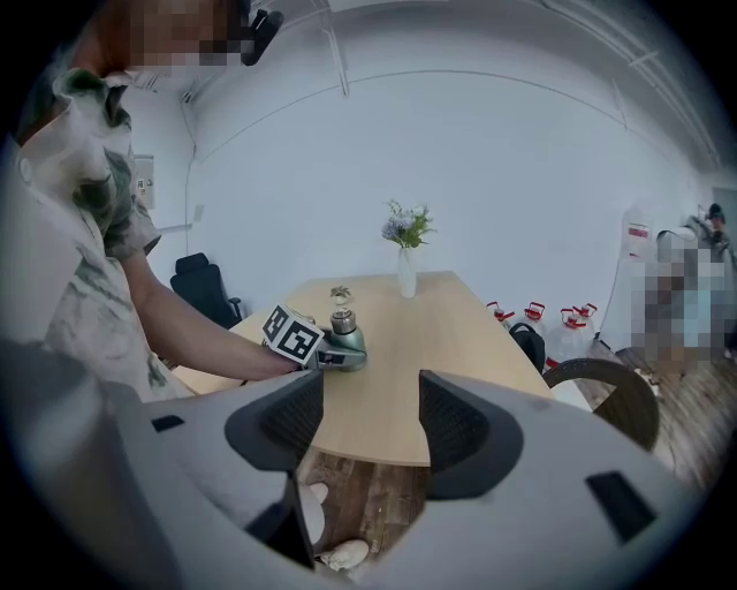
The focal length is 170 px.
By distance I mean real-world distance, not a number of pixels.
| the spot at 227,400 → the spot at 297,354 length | 238 millimeters. |
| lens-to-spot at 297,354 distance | 266 millimeters. |
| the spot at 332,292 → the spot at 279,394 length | 715 millimeters. |
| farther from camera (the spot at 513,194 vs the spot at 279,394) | The spot at 513,194. |
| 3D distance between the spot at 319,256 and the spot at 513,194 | 1413 millimeters. |
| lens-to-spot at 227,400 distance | 47 millimeters. |
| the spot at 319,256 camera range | 1245 millimeters. |
